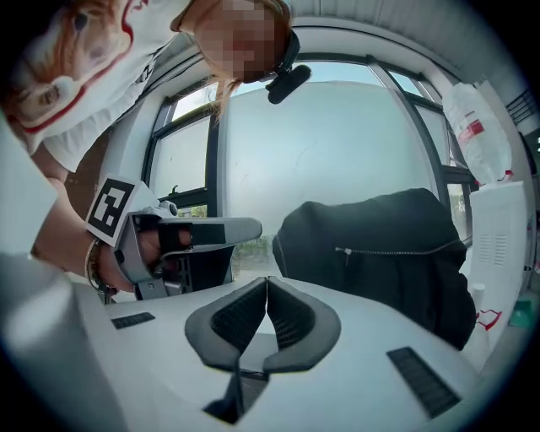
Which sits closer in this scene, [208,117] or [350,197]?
[350,197]

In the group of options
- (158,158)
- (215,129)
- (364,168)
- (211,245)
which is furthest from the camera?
(158,158)

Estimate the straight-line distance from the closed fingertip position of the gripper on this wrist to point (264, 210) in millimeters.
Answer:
684

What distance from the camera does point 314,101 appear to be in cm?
79.9

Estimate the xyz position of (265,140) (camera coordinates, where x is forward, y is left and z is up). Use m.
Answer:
(0.828, 0.032, 0.518)

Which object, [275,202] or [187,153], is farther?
[187,153]

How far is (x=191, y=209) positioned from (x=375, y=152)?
1.400 metres

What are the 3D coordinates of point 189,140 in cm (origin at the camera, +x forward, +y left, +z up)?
(89.1, 68.8, 62.4)

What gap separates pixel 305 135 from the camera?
0.787 meters

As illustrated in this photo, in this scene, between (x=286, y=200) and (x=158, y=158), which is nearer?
(x=286, y=200)

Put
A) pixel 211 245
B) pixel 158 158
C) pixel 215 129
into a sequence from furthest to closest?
pixel 158 158 > pixel 215 129 > pixel 211 245

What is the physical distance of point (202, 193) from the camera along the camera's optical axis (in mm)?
771

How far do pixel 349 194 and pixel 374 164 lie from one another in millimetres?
314

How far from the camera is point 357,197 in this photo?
70.7 centimetres

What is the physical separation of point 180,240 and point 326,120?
3.630 feet

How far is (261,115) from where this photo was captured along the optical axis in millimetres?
853

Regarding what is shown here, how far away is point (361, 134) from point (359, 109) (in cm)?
28.4

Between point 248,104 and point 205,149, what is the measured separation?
1.795 ft

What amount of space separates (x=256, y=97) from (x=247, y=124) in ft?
1.083

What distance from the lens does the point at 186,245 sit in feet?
0.305

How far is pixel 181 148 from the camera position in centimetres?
89.6

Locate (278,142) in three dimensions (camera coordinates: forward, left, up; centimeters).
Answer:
(81.1, -6.2, 49.5)

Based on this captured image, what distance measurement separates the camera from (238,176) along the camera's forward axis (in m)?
0.833

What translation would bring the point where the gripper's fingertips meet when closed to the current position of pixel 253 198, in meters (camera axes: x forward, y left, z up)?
(0.697, 0.098, 0.147)

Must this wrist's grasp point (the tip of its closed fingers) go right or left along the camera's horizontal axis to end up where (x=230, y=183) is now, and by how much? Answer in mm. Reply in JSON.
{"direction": "left", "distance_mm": 261}

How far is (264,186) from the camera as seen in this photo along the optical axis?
79.9cm
